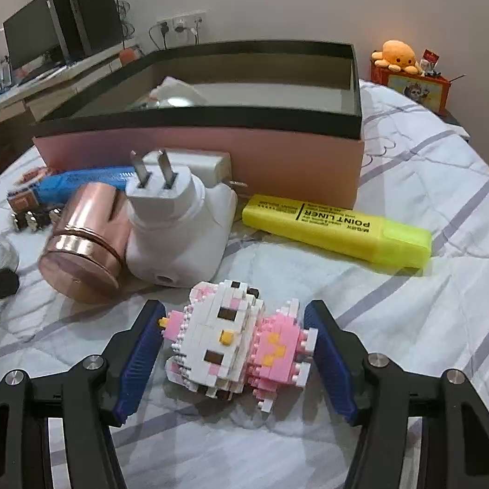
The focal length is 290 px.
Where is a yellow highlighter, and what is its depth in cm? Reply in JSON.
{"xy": [378, 240], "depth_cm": 12.4}
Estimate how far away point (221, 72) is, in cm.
33.9
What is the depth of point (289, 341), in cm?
8.7
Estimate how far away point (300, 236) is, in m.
0.14
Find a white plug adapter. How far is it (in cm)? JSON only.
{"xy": [180, 219], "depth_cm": 11.8}
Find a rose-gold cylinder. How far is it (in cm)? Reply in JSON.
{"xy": [82, 259], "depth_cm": 11.6}
